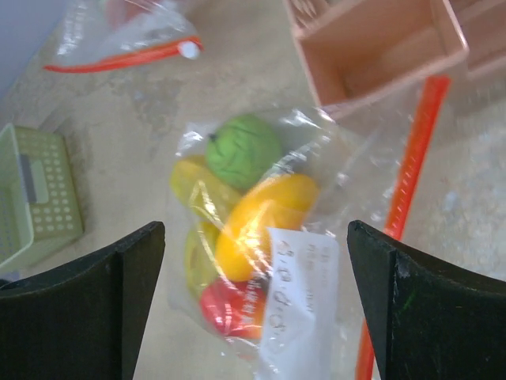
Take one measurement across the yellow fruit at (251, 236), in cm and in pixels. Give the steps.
Real size ≈ 11.2 cm
Opposite edges: (222, 273), (301, 174)
Apparent size = √((301 − 222)² + (273 − 174)²) = 127 px
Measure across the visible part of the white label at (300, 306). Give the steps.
Real size ≈ 5.0 cm
Opposite edges: (266, 304), (336, 310)
Apparent size = √((336 − 266)² + (310 − 304)²) = 70 px
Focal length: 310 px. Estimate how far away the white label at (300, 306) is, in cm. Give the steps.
Distance from the camera = focal length × real size ÷ apparent size = 310 × 5.0 ÷ 70 = 22.1 cm
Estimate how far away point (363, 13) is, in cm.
19.8
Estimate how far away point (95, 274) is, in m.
0.087
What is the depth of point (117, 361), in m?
0.100
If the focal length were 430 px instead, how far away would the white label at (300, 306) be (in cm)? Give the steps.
Distance from the camera = focal length × real size ÷ apparent size = 430 × 5.0 ÷ 70 = 30.7 cm
